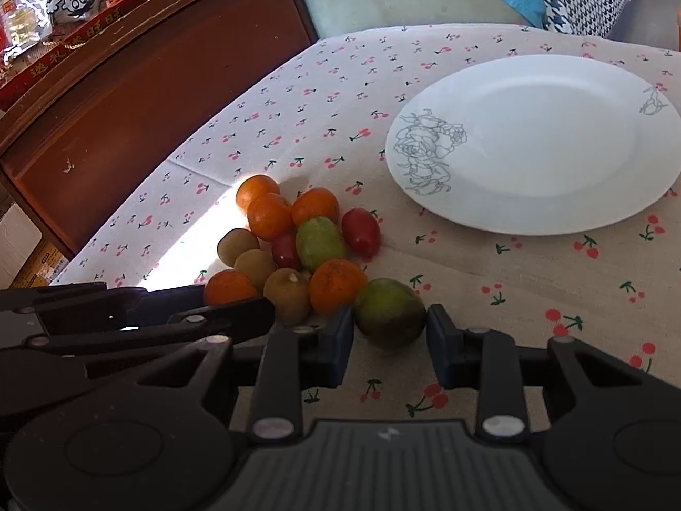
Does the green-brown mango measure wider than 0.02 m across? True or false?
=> True.
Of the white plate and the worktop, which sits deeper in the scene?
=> The white plate.
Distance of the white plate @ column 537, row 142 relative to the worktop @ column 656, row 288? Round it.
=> 0.12 m.
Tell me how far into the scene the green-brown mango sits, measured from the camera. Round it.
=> 0.15 m.
